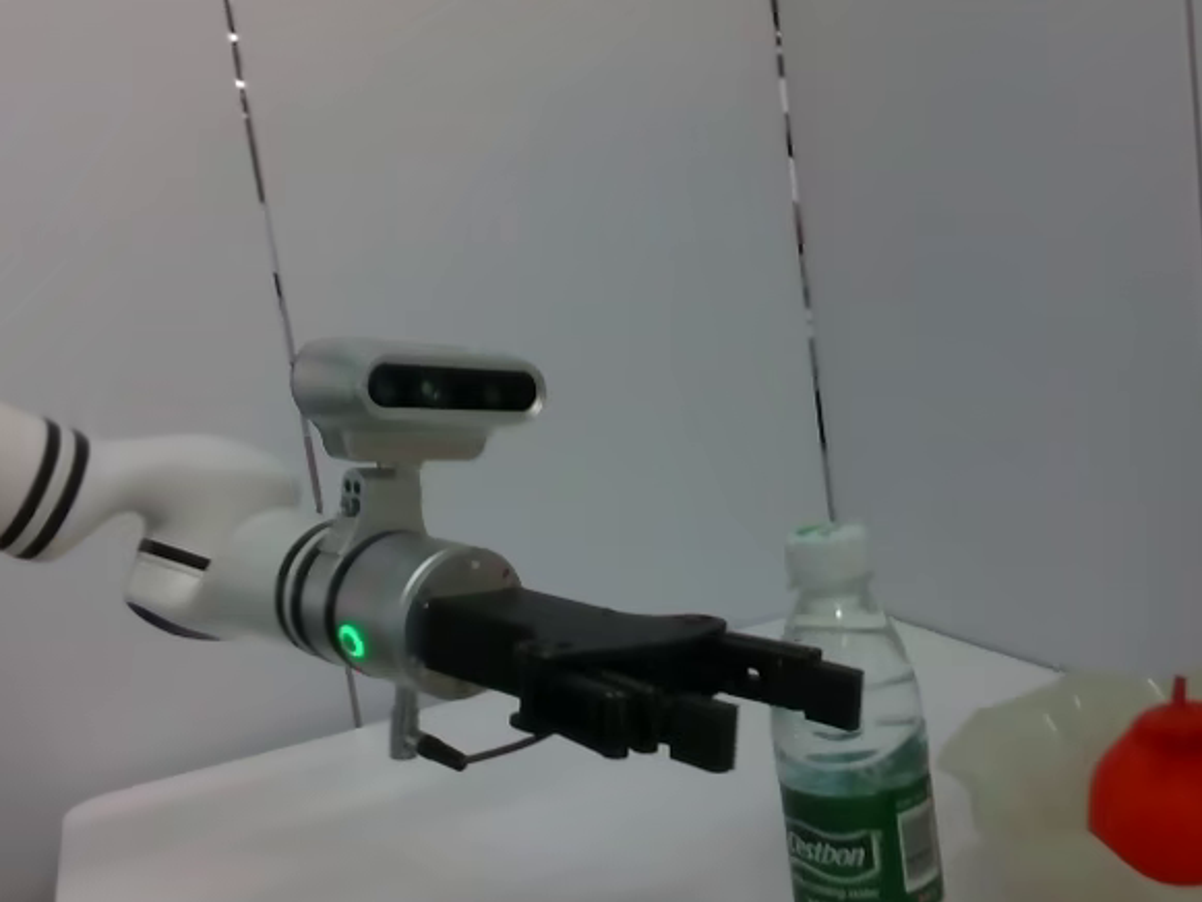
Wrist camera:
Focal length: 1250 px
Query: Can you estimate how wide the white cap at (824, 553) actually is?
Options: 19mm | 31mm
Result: 31mm
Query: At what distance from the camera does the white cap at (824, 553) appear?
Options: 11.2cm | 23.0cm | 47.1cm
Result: 47.1cm
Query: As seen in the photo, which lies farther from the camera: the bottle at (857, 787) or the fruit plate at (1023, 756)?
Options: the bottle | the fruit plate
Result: the fruit plate
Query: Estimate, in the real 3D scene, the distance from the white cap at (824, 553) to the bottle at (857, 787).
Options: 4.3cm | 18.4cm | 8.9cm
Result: 8.9cm
